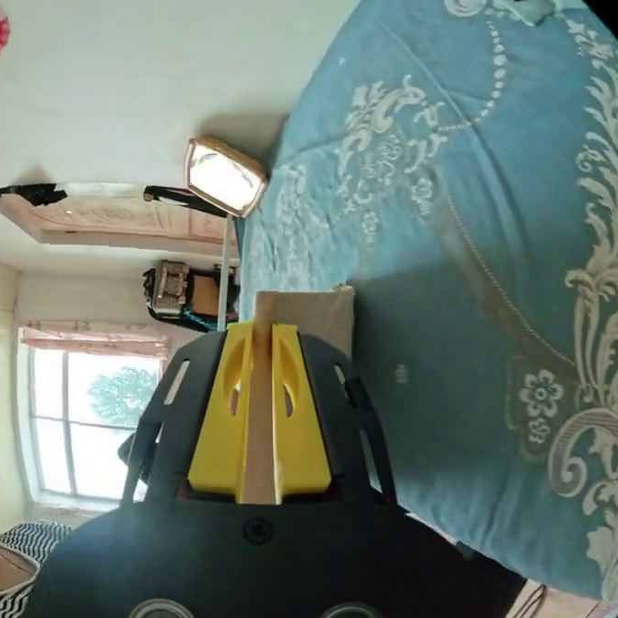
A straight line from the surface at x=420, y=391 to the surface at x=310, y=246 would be 18.7in long.
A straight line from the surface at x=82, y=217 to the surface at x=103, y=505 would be 167.1in long.
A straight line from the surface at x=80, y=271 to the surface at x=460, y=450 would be 160.7in long.
